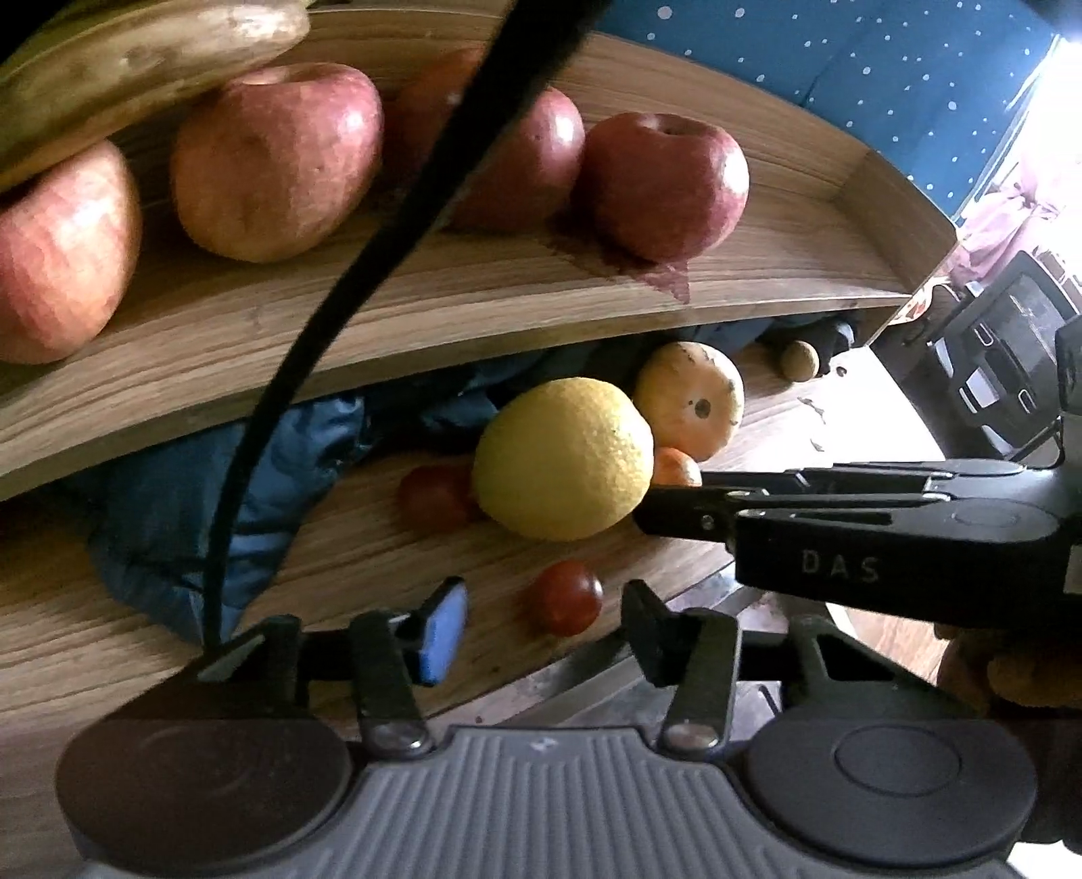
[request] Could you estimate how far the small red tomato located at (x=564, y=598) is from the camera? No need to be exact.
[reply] 16cm
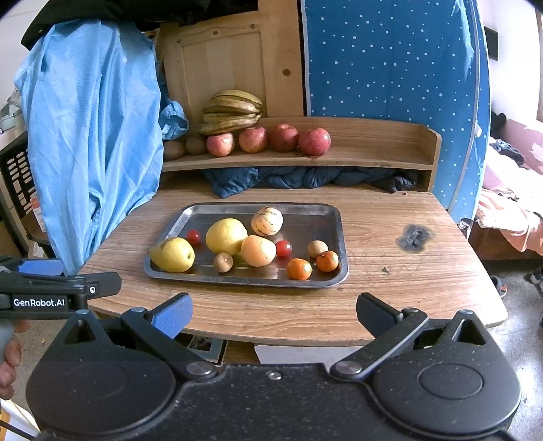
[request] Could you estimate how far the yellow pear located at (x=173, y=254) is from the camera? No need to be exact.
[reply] 33cm
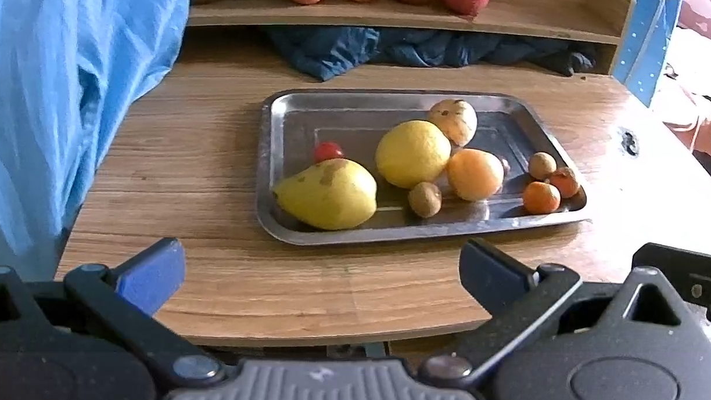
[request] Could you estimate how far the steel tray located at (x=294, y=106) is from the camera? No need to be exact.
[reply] 45cm
